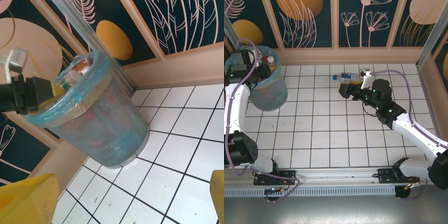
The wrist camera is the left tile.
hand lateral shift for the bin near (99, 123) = left by 7.6 cm
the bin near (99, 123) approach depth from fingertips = 33.0 cm
